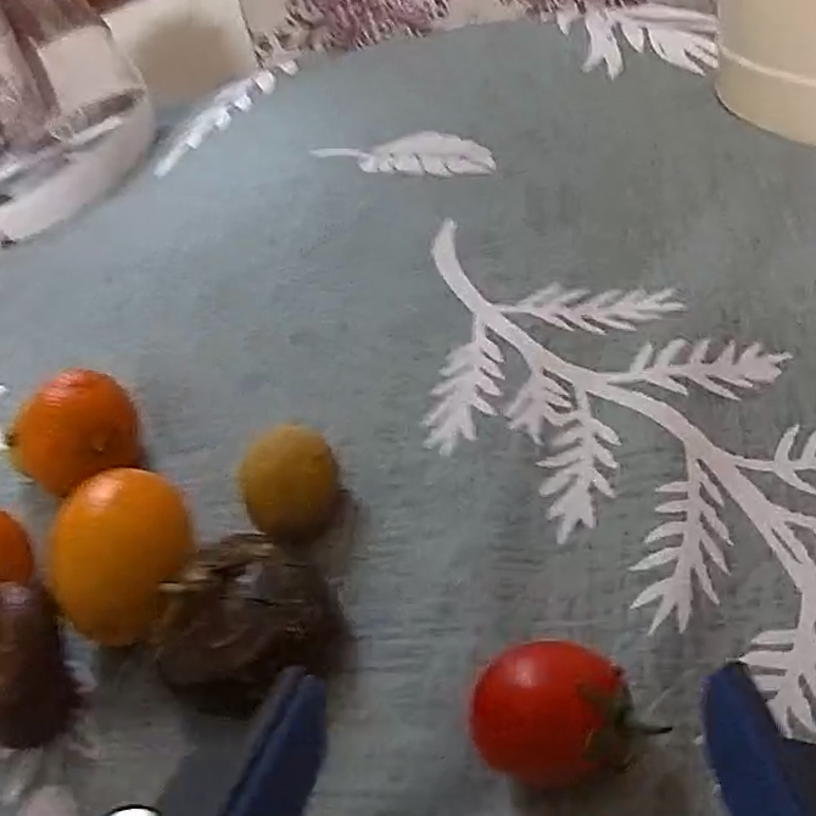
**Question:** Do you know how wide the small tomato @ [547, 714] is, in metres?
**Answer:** 0.03 metres

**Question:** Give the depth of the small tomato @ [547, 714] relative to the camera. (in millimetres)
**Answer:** 117 millimetres

